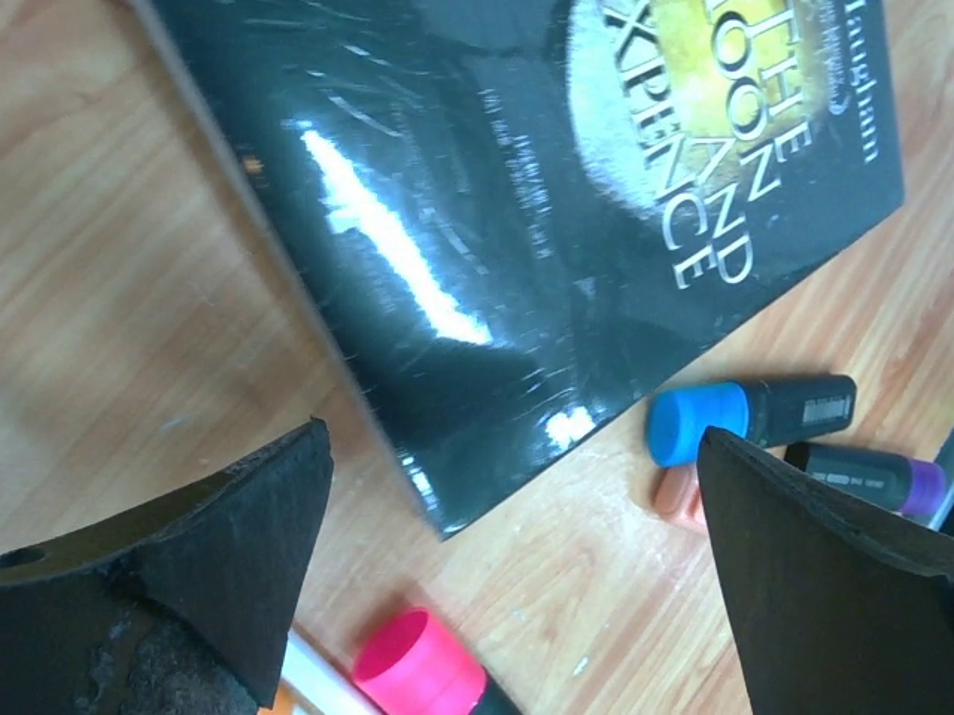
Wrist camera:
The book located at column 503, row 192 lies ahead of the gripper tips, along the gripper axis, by 1.9 in.
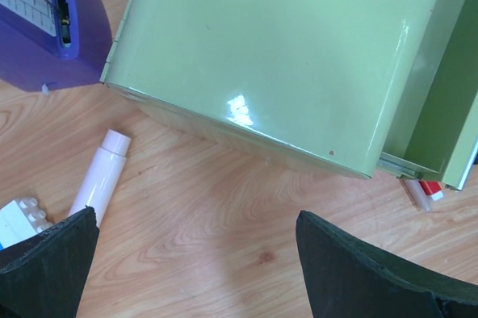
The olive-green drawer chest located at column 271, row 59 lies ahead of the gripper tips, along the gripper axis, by 2.8 in.
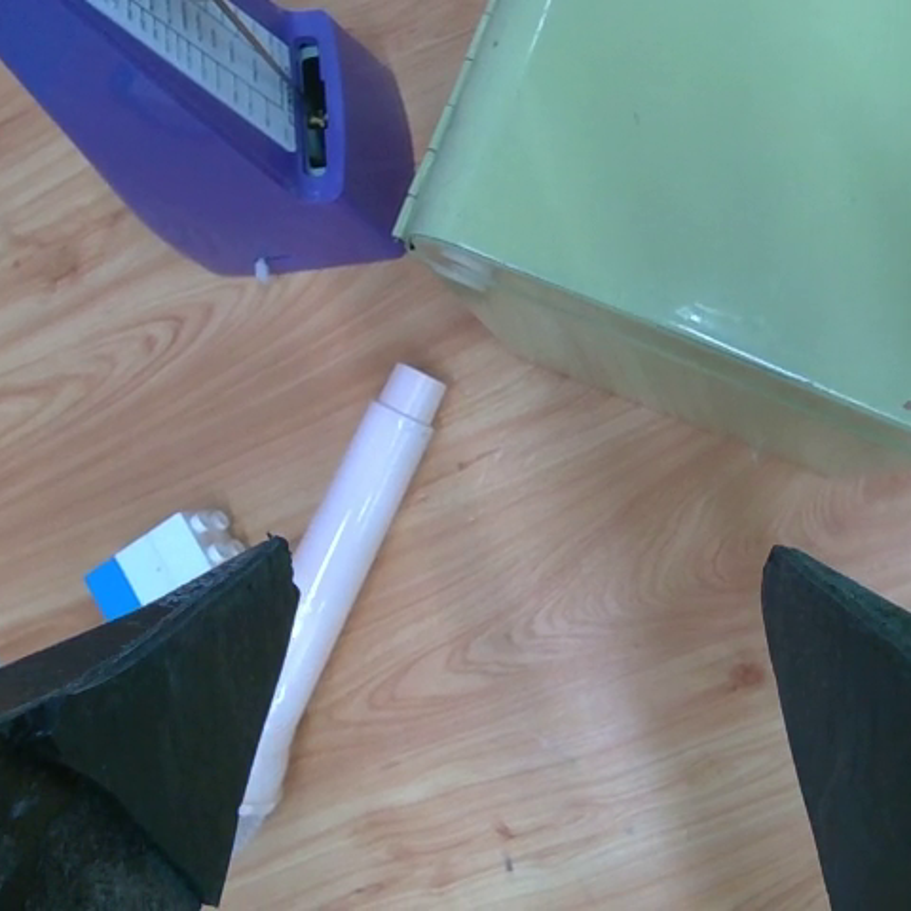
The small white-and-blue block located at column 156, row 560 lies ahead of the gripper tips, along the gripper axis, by 4.6 in.
